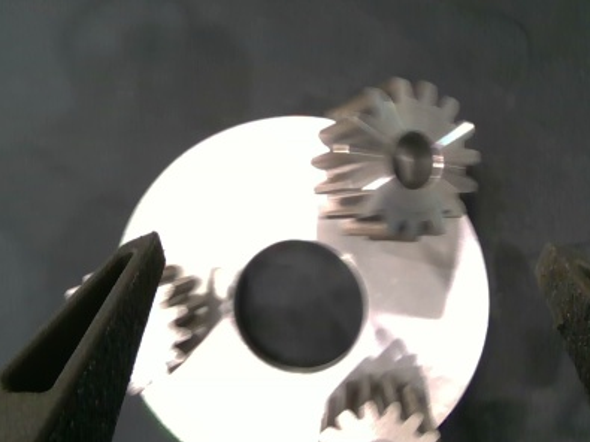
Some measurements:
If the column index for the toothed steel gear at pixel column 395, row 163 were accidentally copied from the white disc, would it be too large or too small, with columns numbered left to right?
too small
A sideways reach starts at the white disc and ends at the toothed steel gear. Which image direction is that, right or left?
right
